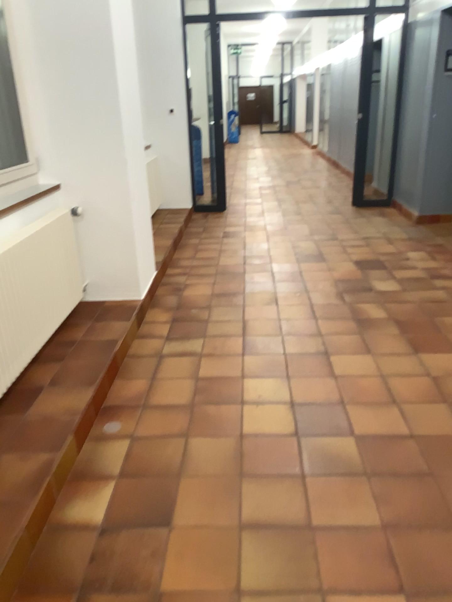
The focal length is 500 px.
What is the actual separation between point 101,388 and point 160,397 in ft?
1.00

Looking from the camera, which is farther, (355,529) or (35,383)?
(35,383)

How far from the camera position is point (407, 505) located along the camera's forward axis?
1815 mm

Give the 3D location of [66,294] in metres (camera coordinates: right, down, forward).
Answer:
(-0.98, 0.00, 3.08)

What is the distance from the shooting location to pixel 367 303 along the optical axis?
360 centimetres

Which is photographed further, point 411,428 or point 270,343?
point 270,343

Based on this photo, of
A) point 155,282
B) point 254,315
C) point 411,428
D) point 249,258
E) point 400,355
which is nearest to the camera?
point 411,428

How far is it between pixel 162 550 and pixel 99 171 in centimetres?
236

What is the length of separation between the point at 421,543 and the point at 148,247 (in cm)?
257

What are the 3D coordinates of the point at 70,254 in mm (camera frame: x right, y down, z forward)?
(-997, -261, 3215)

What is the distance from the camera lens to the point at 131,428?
231cm

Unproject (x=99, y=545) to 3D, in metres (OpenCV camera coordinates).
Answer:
(-0.43, 0.86, 1.70)

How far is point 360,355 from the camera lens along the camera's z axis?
289 centimetres

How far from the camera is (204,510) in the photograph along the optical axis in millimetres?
1833

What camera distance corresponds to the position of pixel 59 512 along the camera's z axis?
184 centimetres

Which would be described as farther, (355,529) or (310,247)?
(310,247)

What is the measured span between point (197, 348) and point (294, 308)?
88 cm

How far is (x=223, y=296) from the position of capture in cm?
382

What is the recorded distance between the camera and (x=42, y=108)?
10.1 ft

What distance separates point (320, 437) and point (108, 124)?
226 cm

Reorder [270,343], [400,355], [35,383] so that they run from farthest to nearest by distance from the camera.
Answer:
[270,343], [400,355], [35,383]

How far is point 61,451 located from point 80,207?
6.01ft

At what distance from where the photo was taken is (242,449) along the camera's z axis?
2.14 m
